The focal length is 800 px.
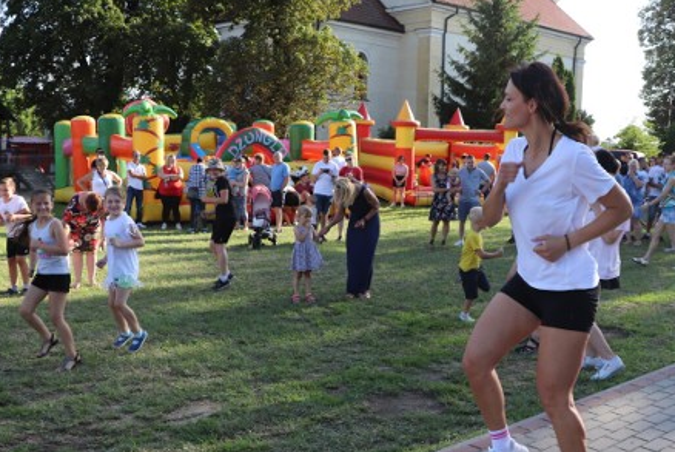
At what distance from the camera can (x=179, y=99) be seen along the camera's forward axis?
40.0 m

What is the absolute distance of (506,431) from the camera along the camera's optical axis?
14.0 ft

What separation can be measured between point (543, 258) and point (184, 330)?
218 inches

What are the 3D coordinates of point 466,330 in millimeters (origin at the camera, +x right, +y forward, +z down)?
(1397, 8679, 1140)

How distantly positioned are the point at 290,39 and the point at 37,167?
12.0 meters

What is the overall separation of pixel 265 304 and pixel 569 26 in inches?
2131

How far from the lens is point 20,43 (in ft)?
122

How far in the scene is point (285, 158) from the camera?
2346cm

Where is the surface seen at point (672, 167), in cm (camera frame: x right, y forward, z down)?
(639, 1543, -111)

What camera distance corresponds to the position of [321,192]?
17.0 meters

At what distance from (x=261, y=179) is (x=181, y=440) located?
12425 mm

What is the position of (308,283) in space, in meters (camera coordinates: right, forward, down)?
(-0.37, 10.32, 0.74)

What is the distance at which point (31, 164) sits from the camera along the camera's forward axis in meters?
33.9

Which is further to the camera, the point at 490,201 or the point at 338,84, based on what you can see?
the point at 338,84

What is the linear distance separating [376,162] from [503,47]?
1871 centimetres

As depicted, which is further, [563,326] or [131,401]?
[131,401]

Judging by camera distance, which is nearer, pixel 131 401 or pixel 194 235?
pixel 131 401

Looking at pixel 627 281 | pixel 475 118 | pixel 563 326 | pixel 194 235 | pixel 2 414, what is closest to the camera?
pixel 563 326

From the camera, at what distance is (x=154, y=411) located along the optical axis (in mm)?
5933

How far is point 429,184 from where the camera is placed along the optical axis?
85.1 ft

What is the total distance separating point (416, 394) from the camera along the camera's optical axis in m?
6.47

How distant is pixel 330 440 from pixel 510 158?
7.94 feet

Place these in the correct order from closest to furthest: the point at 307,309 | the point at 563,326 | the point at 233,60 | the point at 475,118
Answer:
the point at 563,326 < the point at 307,309 < the point at 233,60 < the point at 475,118
